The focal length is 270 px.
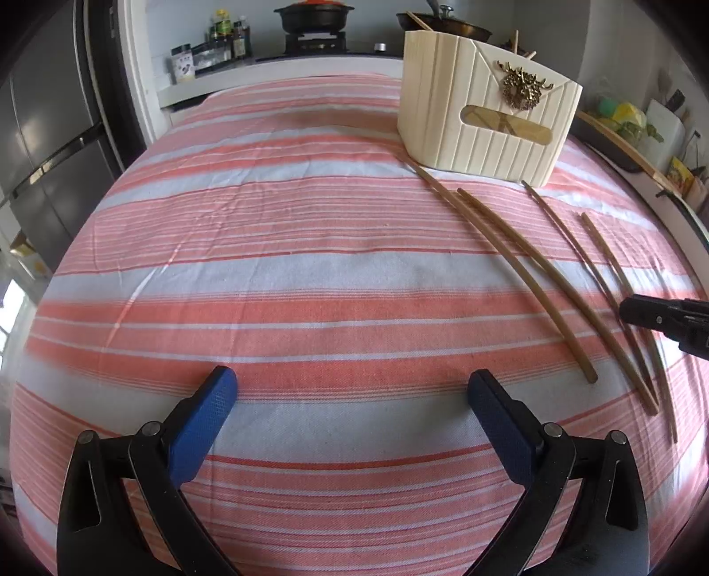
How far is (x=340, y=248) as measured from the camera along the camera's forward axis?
0.155 m

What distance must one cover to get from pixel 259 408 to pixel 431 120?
232mm

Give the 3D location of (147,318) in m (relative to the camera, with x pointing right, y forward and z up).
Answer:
(-0.116, 0.123, -0.014)

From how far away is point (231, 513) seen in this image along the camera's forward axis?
0.073 metres

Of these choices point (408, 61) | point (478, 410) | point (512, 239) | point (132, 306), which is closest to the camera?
point (478, 410)

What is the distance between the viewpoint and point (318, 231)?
163 mm

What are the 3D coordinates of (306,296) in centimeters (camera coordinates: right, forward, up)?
(-2.3, 13.6, -0.2)

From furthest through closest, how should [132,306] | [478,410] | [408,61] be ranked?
[408,61] > [132,306] > [478,410]

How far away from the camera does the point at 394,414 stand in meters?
0.103

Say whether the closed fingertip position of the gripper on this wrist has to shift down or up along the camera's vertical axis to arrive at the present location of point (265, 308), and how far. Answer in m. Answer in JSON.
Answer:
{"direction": "up", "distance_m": 0.028}

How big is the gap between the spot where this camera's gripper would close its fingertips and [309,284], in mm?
46

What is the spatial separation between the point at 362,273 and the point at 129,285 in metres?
0.152

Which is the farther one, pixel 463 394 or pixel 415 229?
pixel 415 229

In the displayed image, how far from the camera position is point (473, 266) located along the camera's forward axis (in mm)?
151

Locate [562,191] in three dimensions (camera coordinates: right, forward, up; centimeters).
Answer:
(23.5, 22.4, 11.4)

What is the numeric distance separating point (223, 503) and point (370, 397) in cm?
7.8

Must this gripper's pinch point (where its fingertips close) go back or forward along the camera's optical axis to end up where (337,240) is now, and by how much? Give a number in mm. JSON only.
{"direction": "forward", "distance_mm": 29}

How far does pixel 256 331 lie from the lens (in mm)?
123

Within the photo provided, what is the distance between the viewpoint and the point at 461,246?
16.0cm

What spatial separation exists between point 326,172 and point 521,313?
0.174m

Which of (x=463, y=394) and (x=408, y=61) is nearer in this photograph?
(x=463, y=394)

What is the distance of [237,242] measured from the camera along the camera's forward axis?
0.517 ft

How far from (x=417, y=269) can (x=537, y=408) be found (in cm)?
9.9

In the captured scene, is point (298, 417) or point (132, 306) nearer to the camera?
point (298, 417)

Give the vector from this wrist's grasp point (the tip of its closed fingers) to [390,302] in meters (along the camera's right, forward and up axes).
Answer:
(0.019, 0.005, 0.030)

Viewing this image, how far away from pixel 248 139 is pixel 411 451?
0.308m

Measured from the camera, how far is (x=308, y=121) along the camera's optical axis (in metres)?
0.278
